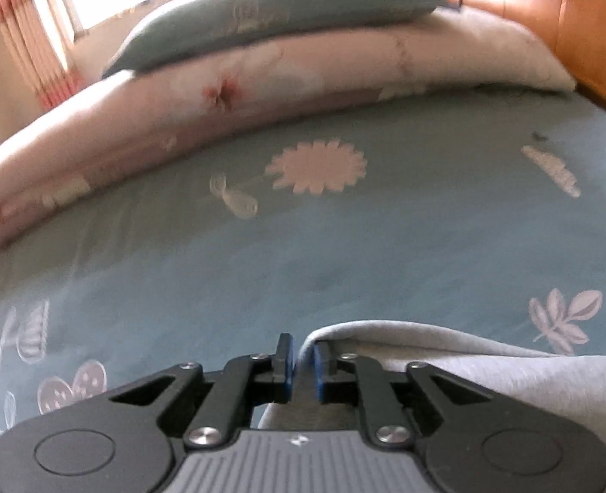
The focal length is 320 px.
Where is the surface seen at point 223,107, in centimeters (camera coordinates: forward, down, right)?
(47.7, -22.7, -12.8)

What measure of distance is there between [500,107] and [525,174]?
9.53 inches

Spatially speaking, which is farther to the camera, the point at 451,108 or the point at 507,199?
the point at 451,108

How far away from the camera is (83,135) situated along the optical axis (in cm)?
44.4

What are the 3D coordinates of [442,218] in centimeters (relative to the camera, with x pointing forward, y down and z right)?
(34.0, -3.3, 15.8)

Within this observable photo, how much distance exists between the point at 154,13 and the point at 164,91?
207 mm

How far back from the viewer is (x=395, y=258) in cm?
31.3

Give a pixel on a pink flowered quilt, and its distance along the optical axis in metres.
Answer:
[259,83], 0.463 metres

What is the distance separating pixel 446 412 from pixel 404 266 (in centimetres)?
25.3

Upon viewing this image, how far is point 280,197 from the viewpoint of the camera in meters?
0.404

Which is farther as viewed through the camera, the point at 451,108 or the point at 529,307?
the point at 451,108

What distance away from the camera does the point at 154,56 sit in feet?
1.472

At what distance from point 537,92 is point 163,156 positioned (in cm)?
86.4

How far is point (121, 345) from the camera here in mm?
286

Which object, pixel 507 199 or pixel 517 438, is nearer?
pixel 517 438

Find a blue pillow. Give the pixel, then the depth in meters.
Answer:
(281, 14), 0.452 meters

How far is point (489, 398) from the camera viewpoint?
65 millimetres

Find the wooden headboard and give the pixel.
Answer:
(581, 27)

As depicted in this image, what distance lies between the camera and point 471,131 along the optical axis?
45.9cm

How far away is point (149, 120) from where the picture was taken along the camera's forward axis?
18.17 inches
